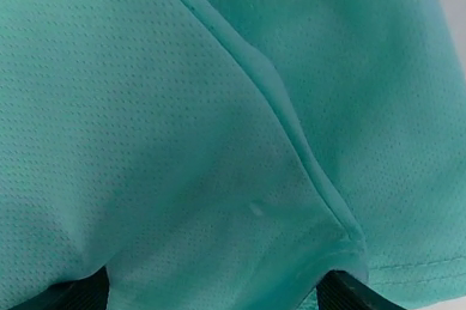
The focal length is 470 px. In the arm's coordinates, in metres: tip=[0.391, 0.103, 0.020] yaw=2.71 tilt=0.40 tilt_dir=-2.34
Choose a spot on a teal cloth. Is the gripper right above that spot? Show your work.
Teal cloth: pixel (222, 114)
Spot straight below the gripper: (207, 264)
Offset right in the picture ≈ 0.004 m
Offset up in the picture ≈ 0.049 m
Picture right, in the arm's axes = (cos(yaw), sin(yaw)) = (cos(2.71), sin(2.71)) = (-0.908, 0.418)
Picture up, in the arm's axes = (-sin(yaw), cos(yaw)) = (-0.418, -0.908)
Move = offset right · picture right + offset up · picture up = 0.004 · (-0.908, 0.418) + 0.049 · (-0.418, -0.908) = (-0.024, -0.043) m
Target = tip + move = (0.391, 0.103) + (-0.024, -0.043) = (0.367, 0.060) m
Length of the move = √((-0.024)² + (-0.043)²) = 0.049 m
Lined up (within 0.02 m)? 0.049 ≥ 0.02, so no
